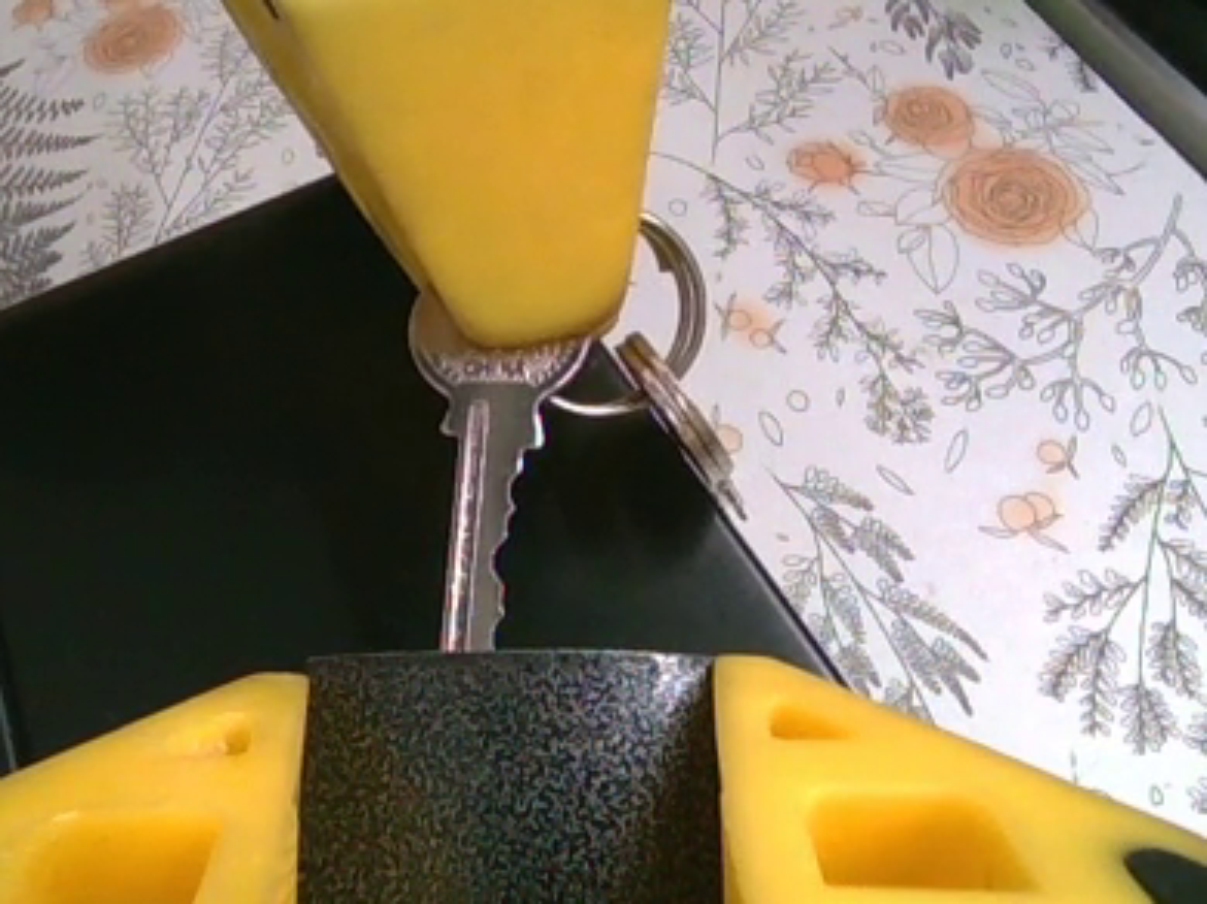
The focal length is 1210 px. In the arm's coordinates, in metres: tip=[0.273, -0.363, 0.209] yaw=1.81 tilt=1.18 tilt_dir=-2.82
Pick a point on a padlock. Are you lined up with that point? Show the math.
Padlock: pixel (518, 828)
Spot straight below the gripper: (504, 728)
Error right in the picture ≈ 0.003 m
Error up in the picture ≈ -0.010 m
Picture right, in the arm's axes = (cos(yaw), sin(yaw)) = (cos(1.81), sin(1.81)) = (-0.237, 0.972)
Picture up, in the arm's axes = (-sin(yaw), cos(yaw)) = (-0.972, -0.237)
Move = error right × picture right + error up × picture up = 0.003 × (-0.237, 0.972) + (-0.010) × (-0.972, -0.237) = (0.009, 0.005) m
New position = tip + move = (0.273, -0.363) + (0.009, 0.005) = (0.282, -0.358) m
Distance to move = √(0.009² + 0.005²) = 0.010 m
Lined up (within 0.02 m)? 0.010 < 0.02, so yes
